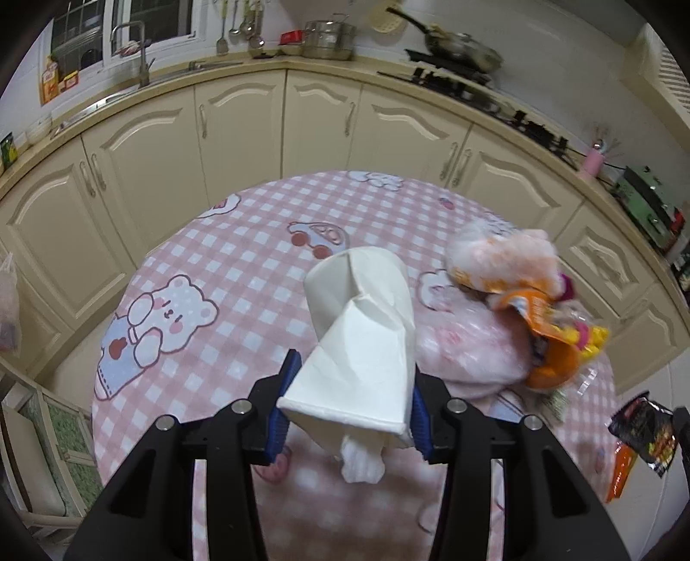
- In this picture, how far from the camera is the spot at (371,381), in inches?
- Around 3.0 in.
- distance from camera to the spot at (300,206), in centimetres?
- I'd estimate 28.2 cm.
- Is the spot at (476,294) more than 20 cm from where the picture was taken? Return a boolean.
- True
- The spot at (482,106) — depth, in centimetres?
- It's about 62.3 cm away.
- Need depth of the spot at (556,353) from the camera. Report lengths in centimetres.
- 14.0 cm from the camera.
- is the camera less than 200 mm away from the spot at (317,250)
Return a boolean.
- False
